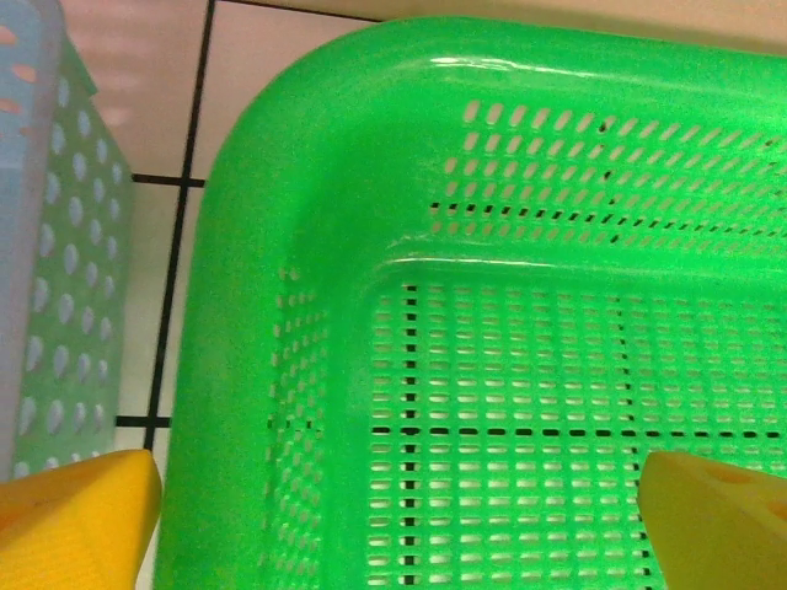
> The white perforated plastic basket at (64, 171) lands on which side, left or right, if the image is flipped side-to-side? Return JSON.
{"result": "right"}
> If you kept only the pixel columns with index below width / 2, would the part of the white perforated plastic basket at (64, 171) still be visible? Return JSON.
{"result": "yes"}
